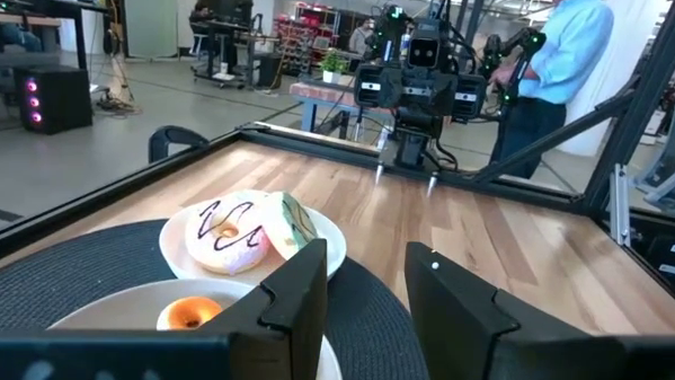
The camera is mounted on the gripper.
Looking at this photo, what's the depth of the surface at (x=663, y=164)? 207cm
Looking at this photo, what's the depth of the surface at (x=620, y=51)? 319cm
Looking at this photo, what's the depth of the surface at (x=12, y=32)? 328cm
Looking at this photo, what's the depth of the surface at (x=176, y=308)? 28cm
